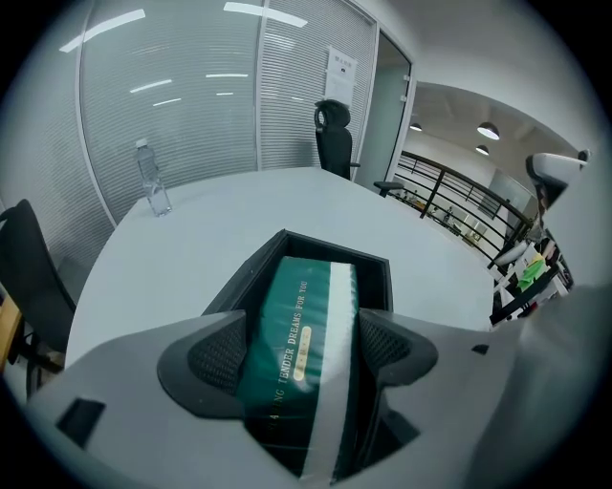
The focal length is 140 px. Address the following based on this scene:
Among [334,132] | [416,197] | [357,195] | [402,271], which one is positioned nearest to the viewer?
[402,271]

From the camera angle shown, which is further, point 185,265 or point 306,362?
point 185,265

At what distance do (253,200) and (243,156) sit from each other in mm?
662

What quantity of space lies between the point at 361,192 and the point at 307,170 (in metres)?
0.343

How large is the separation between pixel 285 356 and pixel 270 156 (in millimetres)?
1138

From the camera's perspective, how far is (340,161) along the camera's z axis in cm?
76.5

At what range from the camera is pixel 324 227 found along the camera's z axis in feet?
1.098

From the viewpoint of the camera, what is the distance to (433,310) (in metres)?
0.184

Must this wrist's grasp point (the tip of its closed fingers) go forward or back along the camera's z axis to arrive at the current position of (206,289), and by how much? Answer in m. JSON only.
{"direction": "forward", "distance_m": 0.079}

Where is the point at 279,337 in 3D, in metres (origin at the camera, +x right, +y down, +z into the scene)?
(-0.014, 0.054, 0.072)

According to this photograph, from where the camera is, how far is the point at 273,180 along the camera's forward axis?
0.571 m

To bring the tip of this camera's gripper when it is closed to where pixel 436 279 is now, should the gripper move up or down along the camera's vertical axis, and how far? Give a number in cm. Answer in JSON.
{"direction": "down", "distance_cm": 2.3}

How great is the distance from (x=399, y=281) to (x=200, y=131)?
1114 millimetres

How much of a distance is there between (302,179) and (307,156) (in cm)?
66.0

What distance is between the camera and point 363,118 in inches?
45.09

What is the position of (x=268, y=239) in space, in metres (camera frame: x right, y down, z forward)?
(-0.076, -0.007, 0.288)

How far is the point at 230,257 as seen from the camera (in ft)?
0.799

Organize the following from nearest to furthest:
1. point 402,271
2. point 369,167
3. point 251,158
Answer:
1. point 402,271
2. point 251,158
3. point 369,167

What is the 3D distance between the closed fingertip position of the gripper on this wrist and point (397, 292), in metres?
0.181

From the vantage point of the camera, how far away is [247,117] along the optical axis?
69.4 cm

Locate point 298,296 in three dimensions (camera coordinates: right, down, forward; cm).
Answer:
(-0.4, 3.6, 9.2)

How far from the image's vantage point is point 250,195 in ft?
1.455

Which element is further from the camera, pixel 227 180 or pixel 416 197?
pixel 416 197

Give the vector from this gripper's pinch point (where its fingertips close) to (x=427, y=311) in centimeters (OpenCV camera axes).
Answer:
(19.5, 6.2, 7.3)

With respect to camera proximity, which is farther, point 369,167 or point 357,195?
point 369,167

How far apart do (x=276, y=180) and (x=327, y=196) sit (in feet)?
0.794

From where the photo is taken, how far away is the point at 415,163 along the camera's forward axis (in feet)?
6.369
